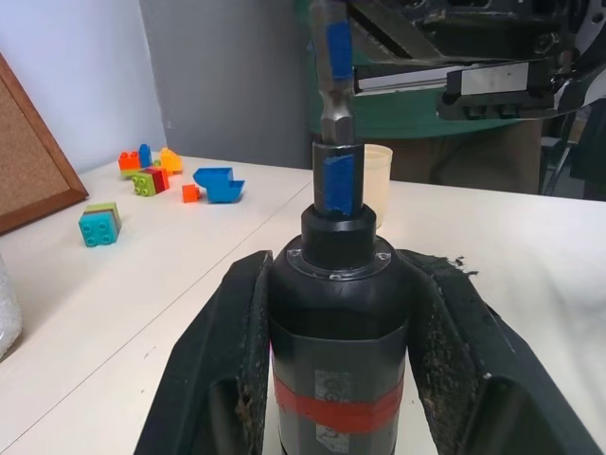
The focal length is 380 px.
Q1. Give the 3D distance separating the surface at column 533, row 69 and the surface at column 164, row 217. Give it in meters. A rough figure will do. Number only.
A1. 0.45

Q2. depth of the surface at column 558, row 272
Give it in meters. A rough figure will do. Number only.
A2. 0.33

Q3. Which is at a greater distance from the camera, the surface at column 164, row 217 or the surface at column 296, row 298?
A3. surface at column 164, row 217

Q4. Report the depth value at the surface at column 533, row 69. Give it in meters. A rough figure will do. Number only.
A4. 0.10

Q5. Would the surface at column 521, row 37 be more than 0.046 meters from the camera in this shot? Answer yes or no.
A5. yes

